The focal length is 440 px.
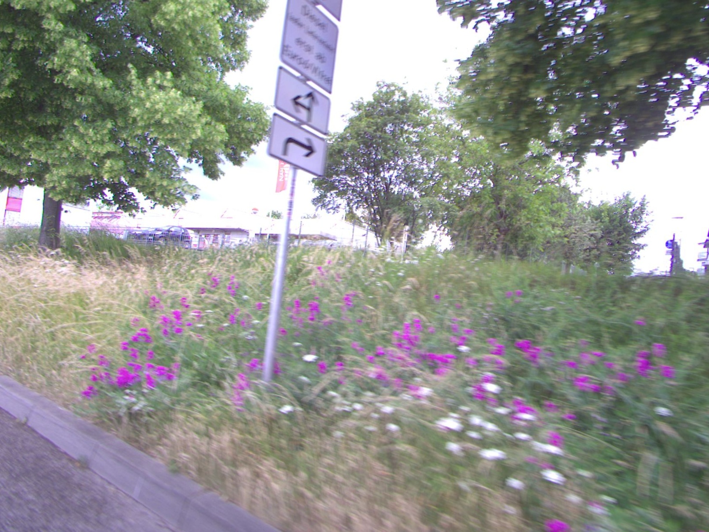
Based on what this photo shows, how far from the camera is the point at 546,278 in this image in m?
6.61

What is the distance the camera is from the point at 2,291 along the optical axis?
17.9ft

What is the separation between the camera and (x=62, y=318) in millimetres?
4767

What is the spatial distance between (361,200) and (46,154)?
31.2 feet

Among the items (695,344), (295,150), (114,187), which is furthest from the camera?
(114,187)

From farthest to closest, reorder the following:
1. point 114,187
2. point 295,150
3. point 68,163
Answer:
point 114,187
point 68,163
point 295,150

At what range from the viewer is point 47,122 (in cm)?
946

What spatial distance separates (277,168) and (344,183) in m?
15.6

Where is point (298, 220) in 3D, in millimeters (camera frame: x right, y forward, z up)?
(-6746, 53814, 5272)

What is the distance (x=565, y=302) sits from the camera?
4638 mm

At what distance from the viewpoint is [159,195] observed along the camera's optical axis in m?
8.76

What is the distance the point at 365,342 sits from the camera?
4.84m

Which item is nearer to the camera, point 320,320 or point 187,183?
point 320,320

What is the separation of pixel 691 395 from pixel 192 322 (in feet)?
14.5

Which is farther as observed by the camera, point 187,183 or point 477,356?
point 187,183

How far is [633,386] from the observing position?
329 cm

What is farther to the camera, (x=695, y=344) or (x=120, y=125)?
(x=120, y=125)

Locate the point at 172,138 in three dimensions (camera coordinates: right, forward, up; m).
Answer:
(-3.37, 8.46, 2.29)

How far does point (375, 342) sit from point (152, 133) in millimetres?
6286

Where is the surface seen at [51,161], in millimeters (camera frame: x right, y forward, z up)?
(-5629, 8613, 1865)

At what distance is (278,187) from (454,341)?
26762 millimetres

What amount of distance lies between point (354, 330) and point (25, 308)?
11.7 ft

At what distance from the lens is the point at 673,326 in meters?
4.62
